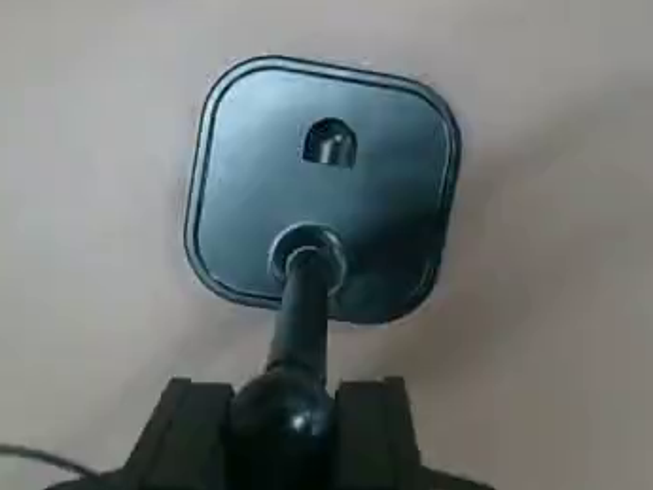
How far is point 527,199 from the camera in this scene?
36.7 cm

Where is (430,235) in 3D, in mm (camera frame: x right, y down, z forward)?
(50, -5, 351)

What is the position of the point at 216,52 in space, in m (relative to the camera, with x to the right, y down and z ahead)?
(-0.054, -0.095, 0.354)

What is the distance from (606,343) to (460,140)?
0.436ft

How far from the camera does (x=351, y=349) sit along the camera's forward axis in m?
0.38

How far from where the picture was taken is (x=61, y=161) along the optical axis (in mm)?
363

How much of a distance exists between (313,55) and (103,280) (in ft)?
0.51

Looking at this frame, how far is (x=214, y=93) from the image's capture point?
34.1 cm

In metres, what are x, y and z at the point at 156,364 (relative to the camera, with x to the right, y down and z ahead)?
(-0.087, 0.060, 0.380)

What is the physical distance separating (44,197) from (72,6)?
96mm

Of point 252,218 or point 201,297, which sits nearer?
point 252,218

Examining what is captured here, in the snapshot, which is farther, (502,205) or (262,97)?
(502,205)

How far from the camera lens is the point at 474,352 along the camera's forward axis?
14.95 inches

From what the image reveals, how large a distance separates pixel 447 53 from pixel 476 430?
193 mm

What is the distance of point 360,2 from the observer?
351mm

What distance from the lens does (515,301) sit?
375 mm

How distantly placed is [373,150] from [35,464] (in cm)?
23.9

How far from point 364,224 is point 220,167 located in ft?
0.24

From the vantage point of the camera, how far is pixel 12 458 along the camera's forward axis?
388 millimetres

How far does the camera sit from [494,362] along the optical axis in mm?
381

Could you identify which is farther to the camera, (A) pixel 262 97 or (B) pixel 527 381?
(B) pixel 527 381
